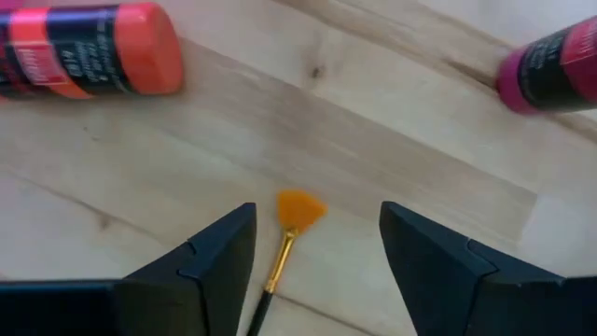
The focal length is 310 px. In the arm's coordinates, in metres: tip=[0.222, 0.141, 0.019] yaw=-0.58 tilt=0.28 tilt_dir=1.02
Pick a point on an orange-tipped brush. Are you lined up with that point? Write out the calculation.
Orange-tipped brush: at (301, 209)
Spot straight below the gripper: (320, 201)
Gap right in the image ≈ -0.009 m
Gap up in the image ≈ -0.004 m
Image right, in the arm's axes = (cos(yaw), sin(yaw)) = (cos(-0.58), sin(-0.58)) = (0.836, -0.548)
Image up, in the arm's axes = (-sin(yaw), cos(yaw)) = (0.548, 0.836)
Move = gap right * image right + gap up * image up = -0.009 * (0.836, -0.548) + (-0.004) * (0.548, 0.836) = (-0.010, 0.002) m
New position = tip + move = (0.222, 0.141) + (-0.010, 0.002) = (0.212, 0.143) m
Length of the move = sqrt((-0.010)^2 + 0.002^2) = 0.010 m
Lined up (within 0.02 m)? 0.010 < 0.02, so yes
